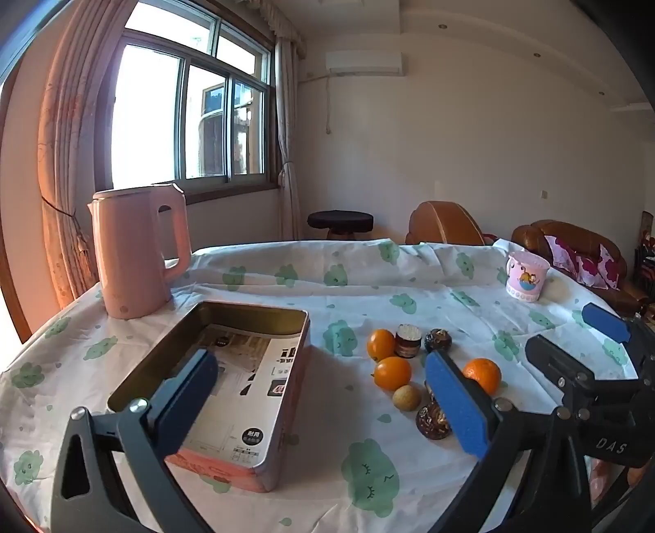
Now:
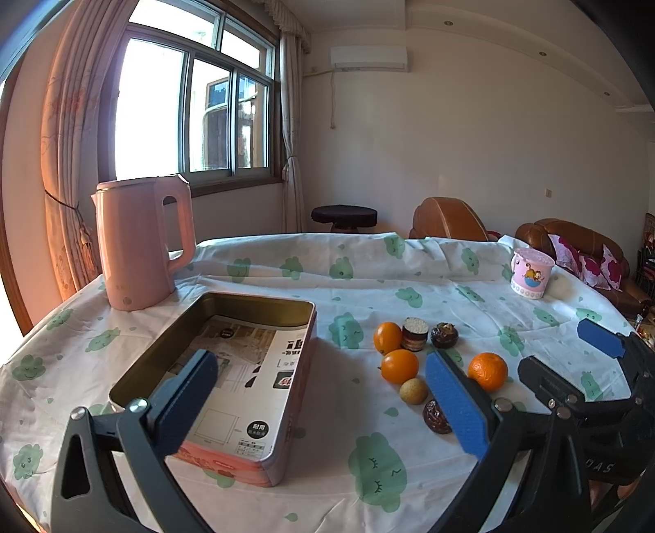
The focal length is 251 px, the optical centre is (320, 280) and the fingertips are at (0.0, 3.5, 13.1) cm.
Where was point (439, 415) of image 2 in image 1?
[431, 421]
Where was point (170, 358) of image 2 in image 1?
[166, 367]
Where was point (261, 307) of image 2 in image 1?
[255, 315]
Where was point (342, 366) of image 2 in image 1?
[336, 373]
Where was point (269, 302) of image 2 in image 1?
[263, 310]
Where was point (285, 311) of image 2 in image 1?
[279, 320]
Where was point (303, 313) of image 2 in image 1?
[297, 322]
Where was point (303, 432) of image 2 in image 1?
[297, 439]
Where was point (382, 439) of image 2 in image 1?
[375, 446]
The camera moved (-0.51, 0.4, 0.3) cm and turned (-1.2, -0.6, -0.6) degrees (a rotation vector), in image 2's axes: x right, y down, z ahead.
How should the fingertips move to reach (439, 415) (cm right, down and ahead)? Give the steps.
Same point in image 1: (431, 421)
Lens distortion: too large to triangulate
Depth by eye ~ 17.0 cm
Right of the camera ~ 9.9 cm
Down from the camera ~ 11.2 cm
Offset = (right, down, depth) - fingertips = (9.9, 11.2, 17.0) - (0.0, 3.5, 13.1) = (9.9, 7.7, 3.9) cm
Between the fingers? no
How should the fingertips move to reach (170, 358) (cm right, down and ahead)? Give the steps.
Same point in image 1: (166, 367)
Lens distortion: too large to triangulate
Depth by eye ~ 23.0 cm
Right of the camera ~ -16.5 cm
Down from the camera ~ 8.5 cm
Offset = (right, down, depth) - fingertips = (-16.5, 8.5, 23.0) - (0.0, 3.5, 13.1) = (-16.5, 5.0, 9.9) cm
Between the fingers? no
